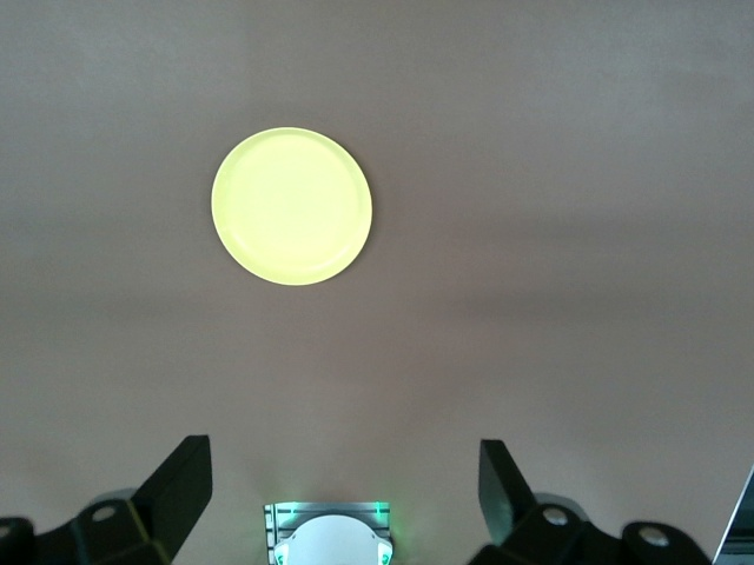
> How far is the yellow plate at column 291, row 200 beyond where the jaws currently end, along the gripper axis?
15.5 inches along the approach axis.
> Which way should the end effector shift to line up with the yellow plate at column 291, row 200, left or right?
For the yellow plate at column 291, row 200, it's left.
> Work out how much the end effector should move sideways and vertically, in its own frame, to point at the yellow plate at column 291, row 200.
Move the gripper 3.5 inches to the left and 4.5 inches up.
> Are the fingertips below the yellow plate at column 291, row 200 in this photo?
Yes.
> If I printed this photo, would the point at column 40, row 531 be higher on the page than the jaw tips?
No.
